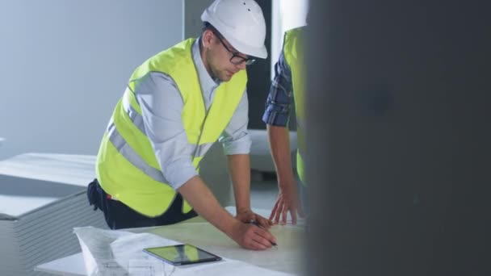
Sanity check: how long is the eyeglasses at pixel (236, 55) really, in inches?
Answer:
Somewhere around 6.6 in.
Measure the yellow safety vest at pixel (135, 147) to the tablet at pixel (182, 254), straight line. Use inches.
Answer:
That's roughly 25.9 in.
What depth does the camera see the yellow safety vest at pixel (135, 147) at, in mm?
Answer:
About 3598 mm from the camera.
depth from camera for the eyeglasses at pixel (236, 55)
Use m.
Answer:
The depth is 3.471 m.
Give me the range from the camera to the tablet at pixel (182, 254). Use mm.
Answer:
Roughly 3059 mm from the viewpoint.
